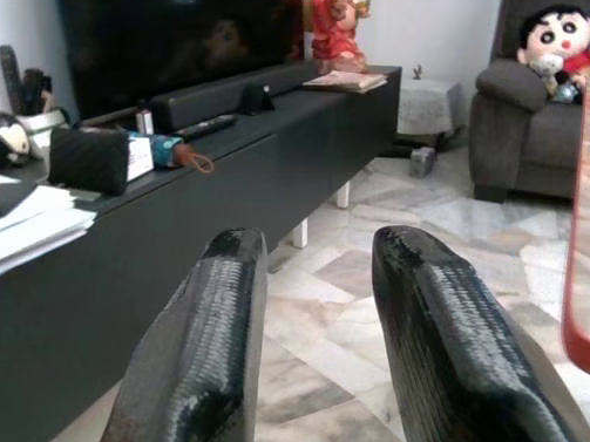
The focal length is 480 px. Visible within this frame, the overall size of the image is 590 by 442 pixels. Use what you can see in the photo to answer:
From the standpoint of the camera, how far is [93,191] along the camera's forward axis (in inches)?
30.26

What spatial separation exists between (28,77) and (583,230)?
1.002 meters

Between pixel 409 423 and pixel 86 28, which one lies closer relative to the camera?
pixel 409 423

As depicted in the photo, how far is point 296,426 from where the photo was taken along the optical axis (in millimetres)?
993

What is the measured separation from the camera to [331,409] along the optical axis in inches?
40.56

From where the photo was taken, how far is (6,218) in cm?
58.2

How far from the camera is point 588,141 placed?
19.09 inches

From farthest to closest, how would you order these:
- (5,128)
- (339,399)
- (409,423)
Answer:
(339,399) → (5,128) → (409,423)

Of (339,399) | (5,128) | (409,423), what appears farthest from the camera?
(339,399)

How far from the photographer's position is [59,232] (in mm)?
609

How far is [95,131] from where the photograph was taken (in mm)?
770

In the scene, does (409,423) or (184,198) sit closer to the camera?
(409,423)

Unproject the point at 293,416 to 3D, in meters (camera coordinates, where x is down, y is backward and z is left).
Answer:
(0.413, -1.014, 0.003)

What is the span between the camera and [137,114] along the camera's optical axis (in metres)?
0.999

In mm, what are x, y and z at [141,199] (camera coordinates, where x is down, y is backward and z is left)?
(-35, -779, 254)

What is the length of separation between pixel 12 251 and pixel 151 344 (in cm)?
58.4

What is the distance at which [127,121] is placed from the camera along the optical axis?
1.019 meters

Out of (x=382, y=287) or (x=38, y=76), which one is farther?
(x=38, y=76)

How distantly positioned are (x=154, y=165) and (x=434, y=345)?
84.4 cm

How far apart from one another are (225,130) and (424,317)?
103.0cm

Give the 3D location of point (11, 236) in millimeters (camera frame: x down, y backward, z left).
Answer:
(18, -567, 345)
